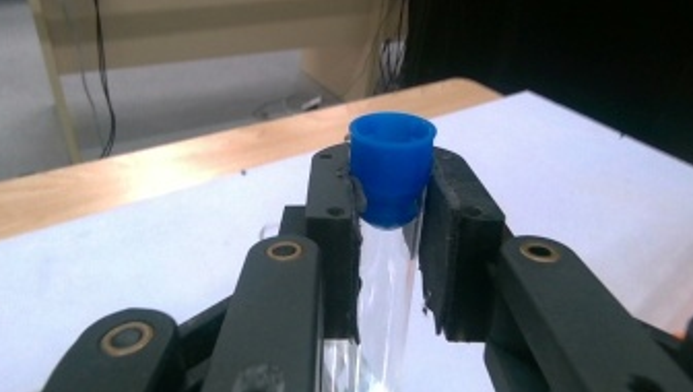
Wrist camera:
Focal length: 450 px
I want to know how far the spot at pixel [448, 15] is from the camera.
Looks like 134.7 centimeters.
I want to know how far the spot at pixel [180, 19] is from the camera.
Looks like 135.5 centimeters.
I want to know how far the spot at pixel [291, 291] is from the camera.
Looks like 6.4 centimeters.
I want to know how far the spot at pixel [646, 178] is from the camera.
Looks like 42.3 centimeters.
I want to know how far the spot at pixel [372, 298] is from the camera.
Looks like 9.8 centimeters.
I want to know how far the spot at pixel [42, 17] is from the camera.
Looks like 115.9 centimeters.
